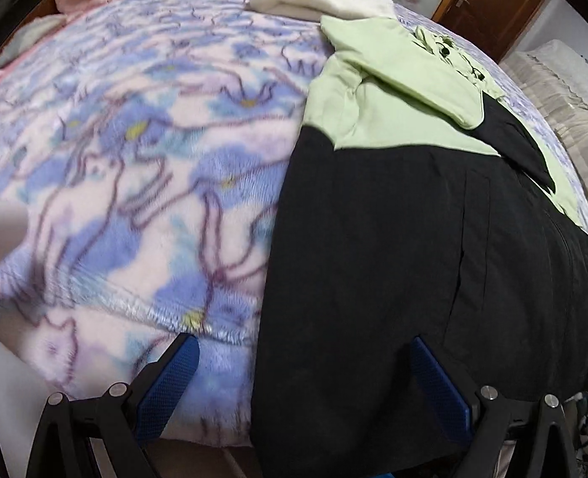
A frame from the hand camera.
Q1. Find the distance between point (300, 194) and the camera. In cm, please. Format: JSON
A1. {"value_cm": 12.5}

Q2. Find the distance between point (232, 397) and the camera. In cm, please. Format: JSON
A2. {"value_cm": 9.6}

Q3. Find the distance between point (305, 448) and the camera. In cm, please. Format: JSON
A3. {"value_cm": 8.5}

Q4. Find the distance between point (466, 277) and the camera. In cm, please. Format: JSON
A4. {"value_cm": 12.3}

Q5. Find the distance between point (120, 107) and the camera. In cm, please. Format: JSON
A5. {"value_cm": 13.9}

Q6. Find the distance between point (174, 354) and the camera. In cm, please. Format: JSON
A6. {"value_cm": 8.5}

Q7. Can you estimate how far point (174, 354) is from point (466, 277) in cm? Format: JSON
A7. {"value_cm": 15.0}

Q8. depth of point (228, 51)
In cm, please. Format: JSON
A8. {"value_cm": 20.3}

